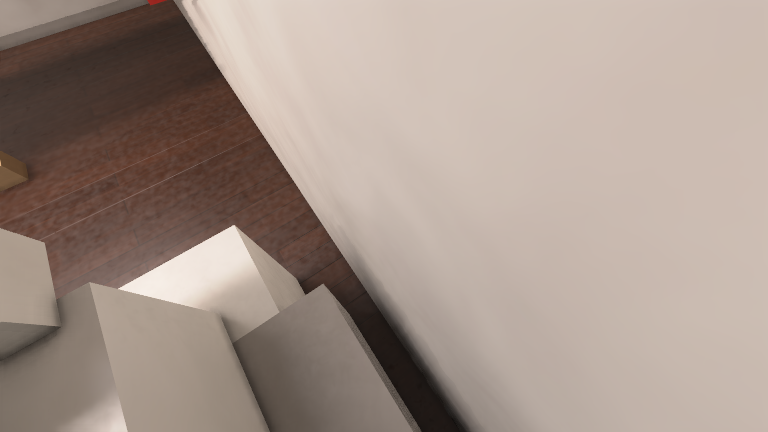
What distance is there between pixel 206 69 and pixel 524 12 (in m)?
3.08

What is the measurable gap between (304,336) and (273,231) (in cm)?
111.9

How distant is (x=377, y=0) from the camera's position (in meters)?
0.18

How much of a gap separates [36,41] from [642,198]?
14.521ft

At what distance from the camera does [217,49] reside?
4.816 ft

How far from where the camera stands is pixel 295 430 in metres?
0.73

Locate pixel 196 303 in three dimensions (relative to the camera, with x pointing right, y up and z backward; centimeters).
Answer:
(-56.9, -26.6, -86.9)

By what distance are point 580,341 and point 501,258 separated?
0.07 metres

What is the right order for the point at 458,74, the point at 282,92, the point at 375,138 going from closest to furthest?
the point at 458,74 → the point at 375,138 → the point at 282,92

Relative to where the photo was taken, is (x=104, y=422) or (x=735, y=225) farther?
(x=104, y=422)

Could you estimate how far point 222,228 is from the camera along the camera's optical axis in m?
1.82

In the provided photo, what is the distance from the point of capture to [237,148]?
209.8 cm

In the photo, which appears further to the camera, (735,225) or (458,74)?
(458,74)

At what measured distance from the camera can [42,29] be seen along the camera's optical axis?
8.560 ft

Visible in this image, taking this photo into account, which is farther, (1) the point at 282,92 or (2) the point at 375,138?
(1) the point at 282,92

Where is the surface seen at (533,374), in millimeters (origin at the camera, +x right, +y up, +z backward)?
(147, -156, -281)

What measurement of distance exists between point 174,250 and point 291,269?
2.439 ft

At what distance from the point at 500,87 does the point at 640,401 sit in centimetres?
19.9

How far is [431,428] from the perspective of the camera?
1.37 meters

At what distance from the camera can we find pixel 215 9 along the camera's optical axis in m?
0.78

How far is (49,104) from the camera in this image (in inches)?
89.80

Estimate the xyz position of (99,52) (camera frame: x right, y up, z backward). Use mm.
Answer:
(-2541, 1461, -2557)

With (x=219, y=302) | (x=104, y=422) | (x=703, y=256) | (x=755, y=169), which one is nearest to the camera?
(x=755, y=169)
